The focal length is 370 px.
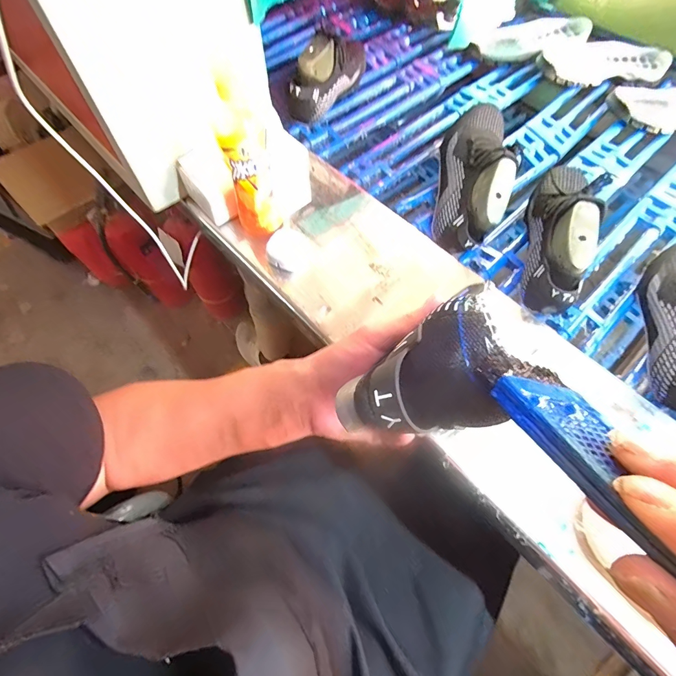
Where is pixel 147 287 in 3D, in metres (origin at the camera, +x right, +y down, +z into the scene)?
(-0.660, -0.176, 1.298)

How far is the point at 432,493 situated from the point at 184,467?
0.465 meters

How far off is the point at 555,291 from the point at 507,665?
3.583 feet

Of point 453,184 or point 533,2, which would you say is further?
point 533,2

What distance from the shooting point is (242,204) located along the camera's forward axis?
1.700ft

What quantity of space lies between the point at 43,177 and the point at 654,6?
1.695m

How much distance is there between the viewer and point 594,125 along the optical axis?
0.794 meters

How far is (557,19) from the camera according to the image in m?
0.887

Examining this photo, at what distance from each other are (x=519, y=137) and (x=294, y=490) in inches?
30.95

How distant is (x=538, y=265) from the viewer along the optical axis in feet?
1.707

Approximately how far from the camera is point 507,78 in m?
0.847

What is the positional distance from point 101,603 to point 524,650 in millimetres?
1242

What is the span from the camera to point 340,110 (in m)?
0.779

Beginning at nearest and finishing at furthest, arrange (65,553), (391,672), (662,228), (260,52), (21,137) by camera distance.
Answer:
1. (65,553)
2. (391,672)
3. (260,52)
4. (662,228)
5. (21,137)

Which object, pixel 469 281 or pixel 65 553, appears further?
pixel 469 281

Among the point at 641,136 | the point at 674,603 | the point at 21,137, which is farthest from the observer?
the point at 21,137

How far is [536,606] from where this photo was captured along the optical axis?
1.022 metres

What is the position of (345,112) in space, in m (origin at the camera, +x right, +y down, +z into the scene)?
(0.016, -0.471, 0.784)

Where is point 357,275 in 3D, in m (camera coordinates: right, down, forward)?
(0.027, -0.089, 0.536)

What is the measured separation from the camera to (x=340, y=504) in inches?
22.72

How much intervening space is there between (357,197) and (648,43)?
0.847 m

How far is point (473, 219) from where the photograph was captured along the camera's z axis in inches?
21.69

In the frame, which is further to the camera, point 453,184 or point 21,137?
point 21,137
